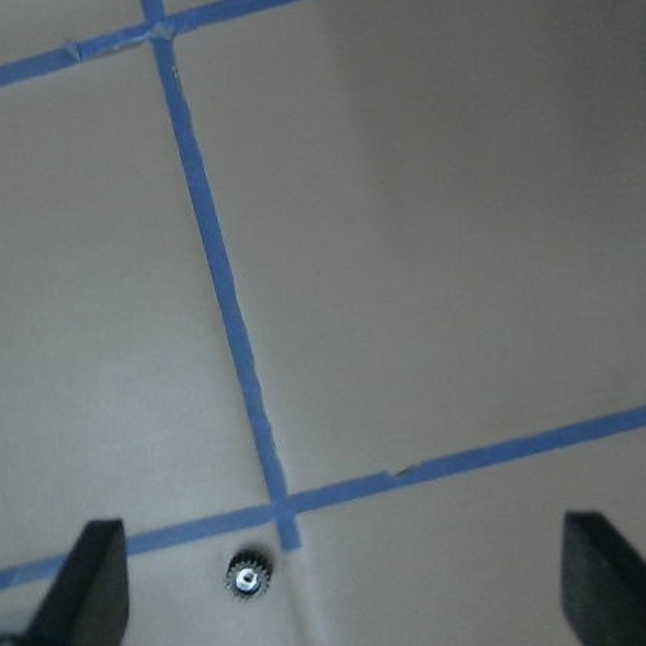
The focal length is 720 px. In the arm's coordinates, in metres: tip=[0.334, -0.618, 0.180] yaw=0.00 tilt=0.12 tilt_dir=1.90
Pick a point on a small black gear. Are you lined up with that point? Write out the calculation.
Small black gear: pixel (249, 569)
Going straight down, the gripper lands at: (329, 396)
Gap right in the picture ≈ -0.042 m
Gap up in the picture ≈ -0.086 m
Picture right, in the arm's axes = (cos(yaw), sin(yaw)) = (cos(0.00), sin(0.00)) = (1.000, 0.000)
Picture up, in the arm's axes = (-sin(yaw), cos(yaw)) = (0.000, 1.000)
Move = gap right × picture right + gap up × picture up = -0.042 × (1.000, 0.000) + (-0.086) × (0.000, 1.000) = (-0.042, -0.086) m
Goal = tip + move = (0.334, -0.618) + (-0.042, -0.086) = (0.292, -0.704) m
Length of the move = √((-0.042)² + (-0.086)²) = 0.096 m
Lined up (within 0.02 m)? 0.096 ≥ 0.02, so no
